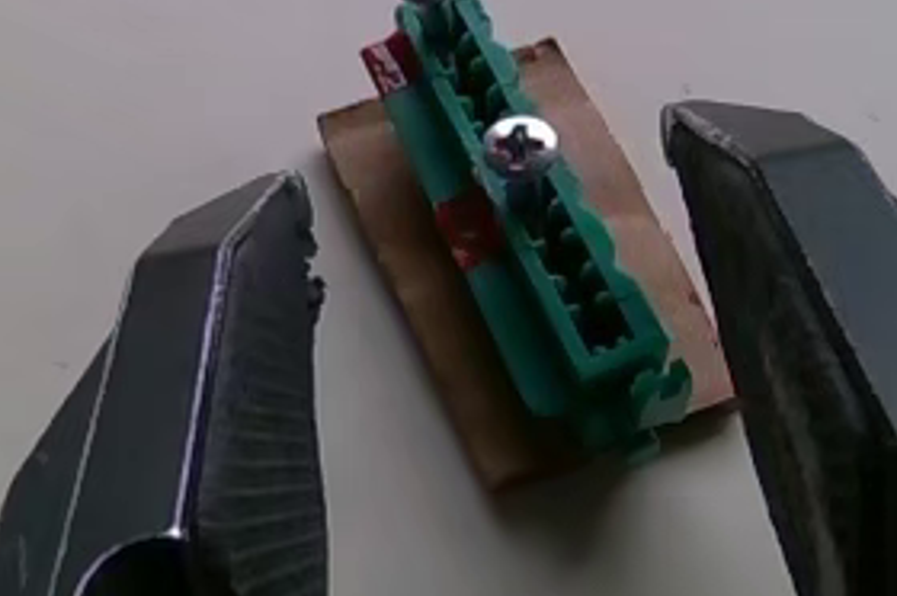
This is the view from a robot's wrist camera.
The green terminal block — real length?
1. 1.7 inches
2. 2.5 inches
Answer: 1
